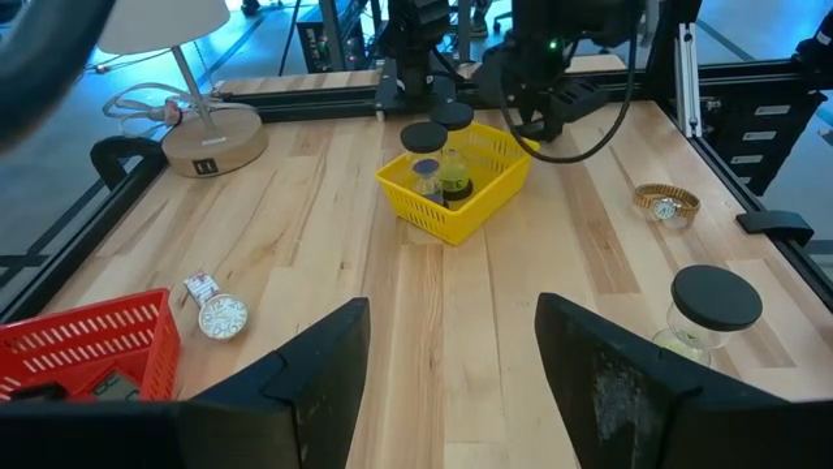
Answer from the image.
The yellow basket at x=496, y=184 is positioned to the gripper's right.
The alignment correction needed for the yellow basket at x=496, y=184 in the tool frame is 6.6 centimetres right and 3.8 centimetres down.
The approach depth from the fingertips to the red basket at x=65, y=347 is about 19.9 centimetres.
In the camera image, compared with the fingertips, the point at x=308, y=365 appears lower.
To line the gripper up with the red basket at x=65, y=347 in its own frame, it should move 30.6 centimetres left and 14.9 centimetres down.
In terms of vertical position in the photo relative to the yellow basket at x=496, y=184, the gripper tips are further down.
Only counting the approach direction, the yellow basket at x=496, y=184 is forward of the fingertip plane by 32.0 centimetres.
